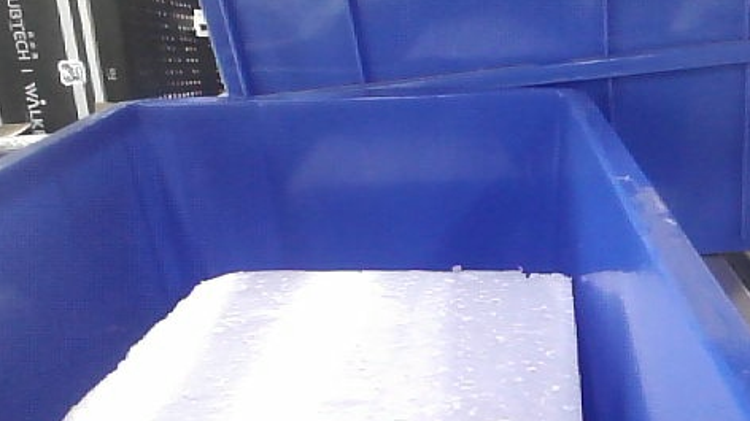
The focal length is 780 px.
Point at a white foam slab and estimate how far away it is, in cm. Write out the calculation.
Location: (277, 364)
Edge pixels: (114, 370), (576, 358)
Size in the image = sqrt((576 - 114)**2 + (370 - 358)**2) = 462 px
Physical size ~ 24.2 cm
Distance = focal length * physical size / size in the image = 780 * 24.2 / 462 = 40.9 cm
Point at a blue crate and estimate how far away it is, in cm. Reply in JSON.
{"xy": [97, 226], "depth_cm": 50.7}
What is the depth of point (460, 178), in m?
0.602
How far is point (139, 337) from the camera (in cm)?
54.4
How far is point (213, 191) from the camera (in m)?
0.609
